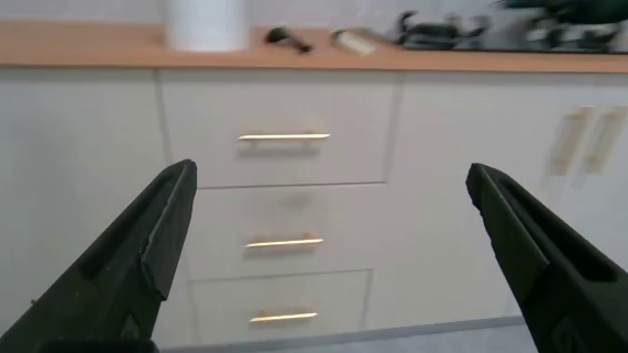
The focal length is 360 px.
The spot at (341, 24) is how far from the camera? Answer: About 42.5 inches
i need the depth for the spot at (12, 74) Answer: About 19.6 inches
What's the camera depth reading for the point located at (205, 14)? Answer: About 20.1 inches
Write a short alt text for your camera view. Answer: White cabinets with gold-coloured handles under a wood-toned countertop, seen between two black gripper fingers.
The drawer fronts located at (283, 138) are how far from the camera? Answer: About 23.3 inches
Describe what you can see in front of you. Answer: Between my two dark gripper fingers there is a white cabinet with drawers and gold-coloured handles, topped by a wood-toned counter with a few blurry objects on it.
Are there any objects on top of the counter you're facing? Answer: Yes, several blurry ones.
